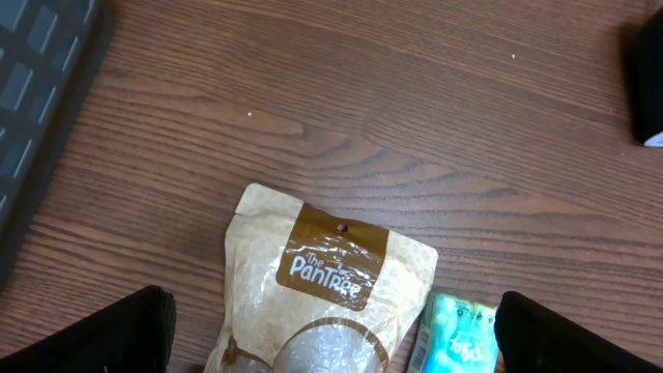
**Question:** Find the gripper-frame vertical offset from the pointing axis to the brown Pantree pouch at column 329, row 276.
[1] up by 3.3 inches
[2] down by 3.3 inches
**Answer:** [2] down by 3.3 inches

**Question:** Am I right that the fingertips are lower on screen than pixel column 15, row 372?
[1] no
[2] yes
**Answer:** [1] no

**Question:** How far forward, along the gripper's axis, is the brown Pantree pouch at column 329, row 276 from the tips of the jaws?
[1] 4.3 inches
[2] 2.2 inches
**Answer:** [1] 4.3 inches

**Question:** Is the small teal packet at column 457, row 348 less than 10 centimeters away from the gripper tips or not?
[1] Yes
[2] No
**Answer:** [2] No

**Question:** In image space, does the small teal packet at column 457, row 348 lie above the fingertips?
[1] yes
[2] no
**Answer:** [2] no

